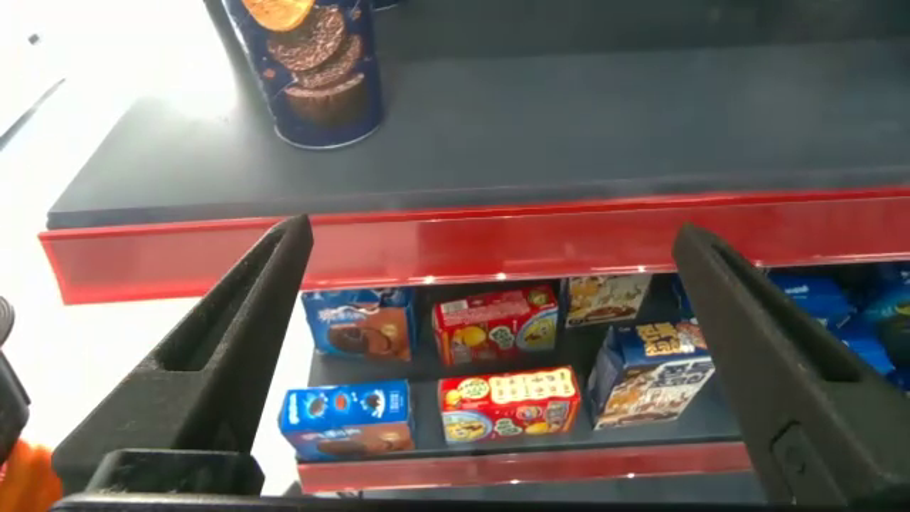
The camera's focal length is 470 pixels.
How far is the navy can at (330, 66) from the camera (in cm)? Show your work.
Physical span ≈ 5.9 cm
Edge pixels: (257, 76), (376, 61)
Span in pixels = √((376 - 257)² + (76 - 61)²) = 120 px
Depth = focal length × physical span / span in pixels = 470 × 5.9 / 120 = 23.1 cm
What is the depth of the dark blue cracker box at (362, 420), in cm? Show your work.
Physical span ≈ 13.3 cm
Edge pixels: (280, 427), (411, 416)
Span in pixels = √((411 - 280)² + (427 - 416)²) = 131 px
Depth = focal length × physical span / span in pixels = 470 × 13.3 / 131 = 47.7 cm
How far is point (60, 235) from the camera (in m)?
0.220
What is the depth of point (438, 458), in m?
0.520
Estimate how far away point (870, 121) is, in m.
0.265
